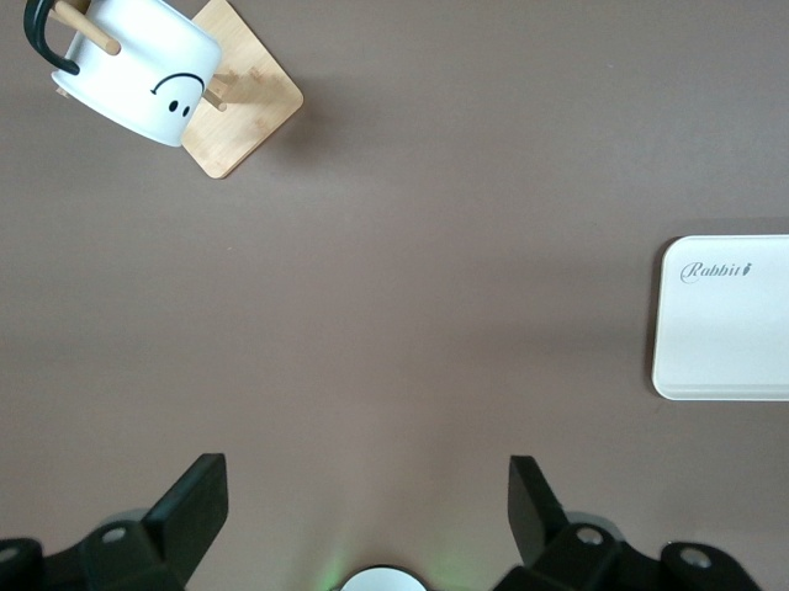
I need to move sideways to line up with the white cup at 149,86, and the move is 7 in left.
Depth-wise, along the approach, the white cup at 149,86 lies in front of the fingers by 8 in.
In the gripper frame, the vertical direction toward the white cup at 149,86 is up.
